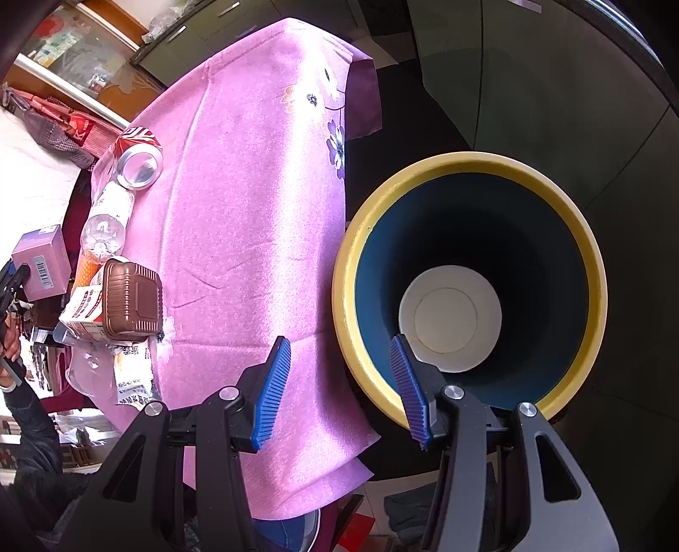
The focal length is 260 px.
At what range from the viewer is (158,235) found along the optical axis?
0.241m

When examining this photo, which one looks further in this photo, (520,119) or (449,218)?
(520,119)

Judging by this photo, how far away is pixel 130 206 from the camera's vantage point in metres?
0.248

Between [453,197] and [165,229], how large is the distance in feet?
0.982

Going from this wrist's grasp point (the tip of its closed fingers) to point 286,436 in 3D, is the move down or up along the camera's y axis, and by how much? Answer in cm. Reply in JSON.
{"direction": "down", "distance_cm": 7.5}

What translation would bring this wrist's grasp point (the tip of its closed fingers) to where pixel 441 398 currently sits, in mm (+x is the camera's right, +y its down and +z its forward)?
(33, 1, -56)

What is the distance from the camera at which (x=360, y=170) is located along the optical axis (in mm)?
920

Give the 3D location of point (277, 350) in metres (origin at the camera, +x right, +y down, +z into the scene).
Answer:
(-0.025, 0.030, 0.107)

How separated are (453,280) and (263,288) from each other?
0.257 m

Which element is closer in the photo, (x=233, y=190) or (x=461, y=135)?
(x=233, y=190)

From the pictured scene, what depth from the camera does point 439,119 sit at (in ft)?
2.769

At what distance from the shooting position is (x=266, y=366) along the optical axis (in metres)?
0.096

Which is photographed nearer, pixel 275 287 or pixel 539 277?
pixel 275 287

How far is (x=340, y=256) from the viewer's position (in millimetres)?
204

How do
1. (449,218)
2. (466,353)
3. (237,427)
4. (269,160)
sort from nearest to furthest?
(237,427), (269,160), (449,218), (466,353)

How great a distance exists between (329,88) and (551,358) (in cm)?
36.5

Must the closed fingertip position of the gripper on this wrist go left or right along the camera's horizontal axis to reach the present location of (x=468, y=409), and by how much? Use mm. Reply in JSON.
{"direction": "right", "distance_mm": 39}

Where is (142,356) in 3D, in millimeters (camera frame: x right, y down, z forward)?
(-191, 75, 198)

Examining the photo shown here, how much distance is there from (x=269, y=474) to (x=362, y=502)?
3.259 ft

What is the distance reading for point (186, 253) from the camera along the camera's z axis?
21.7 cm

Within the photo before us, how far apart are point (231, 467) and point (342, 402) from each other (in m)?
0.196

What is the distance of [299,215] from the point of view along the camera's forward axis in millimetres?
193

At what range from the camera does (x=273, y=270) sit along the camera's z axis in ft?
0.574

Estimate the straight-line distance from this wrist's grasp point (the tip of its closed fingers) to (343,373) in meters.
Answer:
0.120

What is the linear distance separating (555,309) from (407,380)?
0.202m

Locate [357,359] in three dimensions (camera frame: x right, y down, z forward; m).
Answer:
(0.016, 0.058, 0.186)

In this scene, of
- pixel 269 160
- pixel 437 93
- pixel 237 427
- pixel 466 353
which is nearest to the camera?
pixel 237 427
